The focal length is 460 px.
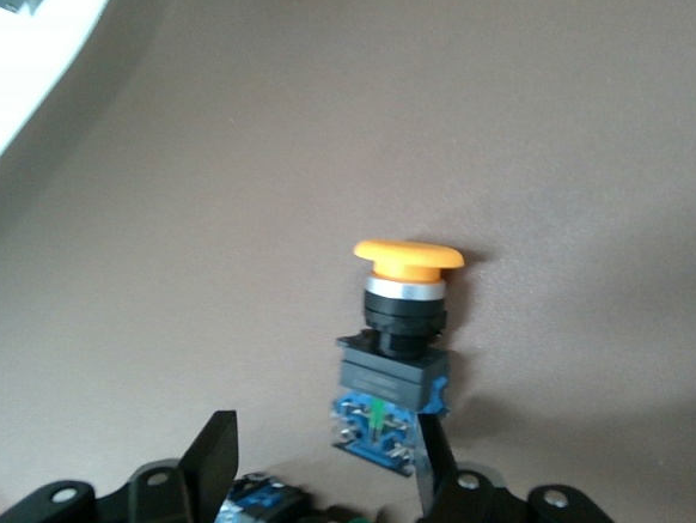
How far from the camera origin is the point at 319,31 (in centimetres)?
22.2

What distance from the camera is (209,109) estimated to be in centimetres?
25.9

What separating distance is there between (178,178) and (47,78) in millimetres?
176

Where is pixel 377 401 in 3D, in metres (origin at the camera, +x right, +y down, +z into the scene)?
(0.011, 0.054, 0.177)

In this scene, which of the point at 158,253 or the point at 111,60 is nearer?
the point at 158,253

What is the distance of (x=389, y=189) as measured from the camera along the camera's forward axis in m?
0.200

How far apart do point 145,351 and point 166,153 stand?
0.393 feet

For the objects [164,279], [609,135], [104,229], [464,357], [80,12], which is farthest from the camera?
[80,12]

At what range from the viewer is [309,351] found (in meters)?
0.220

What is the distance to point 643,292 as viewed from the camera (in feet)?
0.491

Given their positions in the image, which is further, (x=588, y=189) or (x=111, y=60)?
(x=111, y=60)

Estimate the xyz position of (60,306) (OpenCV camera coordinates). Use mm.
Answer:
(-207, 33, 335)

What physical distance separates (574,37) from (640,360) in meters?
0.115

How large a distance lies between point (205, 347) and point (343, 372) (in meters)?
0.107

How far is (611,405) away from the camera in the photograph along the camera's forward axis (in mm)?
153

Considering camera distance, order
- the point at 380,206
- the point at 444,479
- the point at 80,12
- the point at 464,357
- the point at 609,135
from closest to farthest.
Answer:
the point at 444,479, the point at 609,135, the point at 464,357, the point at 380,206, the point at 80,12

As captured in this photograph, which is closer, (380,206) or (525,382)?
(525,382)

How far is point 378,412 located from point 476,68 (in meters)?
0.140

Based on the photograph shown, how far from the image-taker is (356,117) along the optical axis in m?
0.209

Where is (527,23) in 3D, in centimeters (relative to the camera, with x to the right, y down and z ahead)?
(6.8, -8.9, 17.2)

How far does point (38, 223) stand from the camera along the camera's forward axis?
35.4cm

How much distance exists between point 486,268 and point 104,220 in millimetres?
253

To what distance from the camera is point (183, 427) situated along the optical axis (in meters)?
0.264
